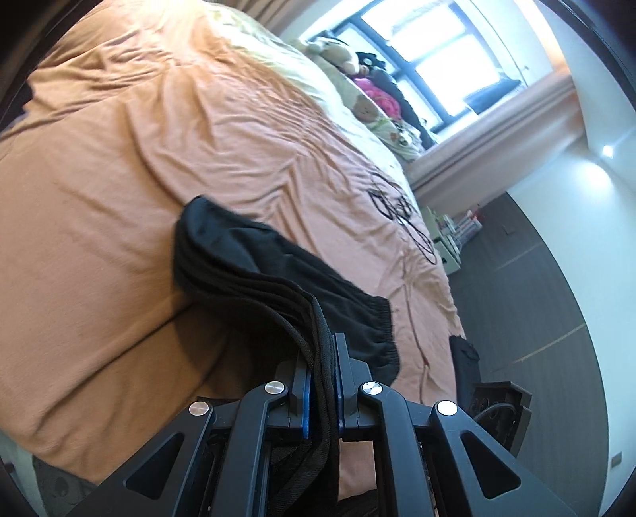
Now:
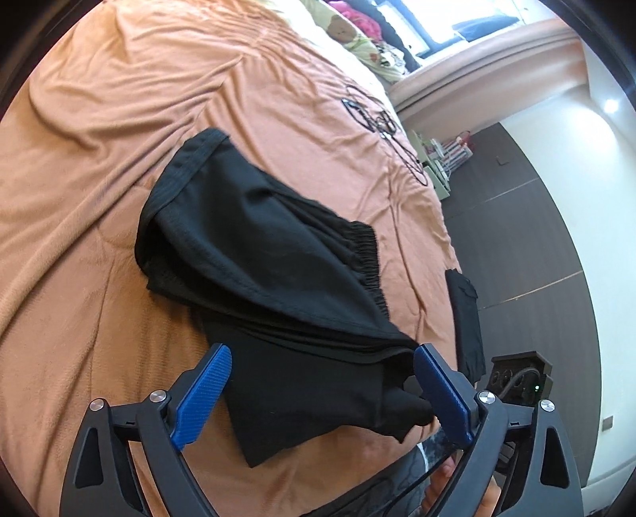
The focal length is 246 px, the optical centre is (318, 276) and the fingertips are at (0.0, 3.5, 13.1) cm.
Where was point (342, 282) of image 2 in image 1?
[364, 339]
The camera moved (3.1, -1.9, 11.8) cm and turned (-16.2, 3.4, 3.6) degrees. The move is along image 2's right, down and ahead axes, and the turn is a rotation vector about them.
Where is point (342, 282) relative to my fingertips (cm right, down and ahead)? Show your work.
In image 1: (364, 339)
Lens distortion: too large to triangulate
Depth: about 17.4 cm
Right of the camera = (x - centre x) * depth / focal length = (342 - 318) * 17.4 / 246 = 1.7 cm
Down from the camera = (y - centre y) * depth / focal length = (282 - 276) * 17.4 / 246 = 0.4 cm
From the fingertips = (right, down, depth) - fingertips = (1.7, 0.4, 17.4) - (0.0, 3.5, 13.1) = (1.7, -3.1, 4.3) cm
Would closing now pinch that exact spot? no
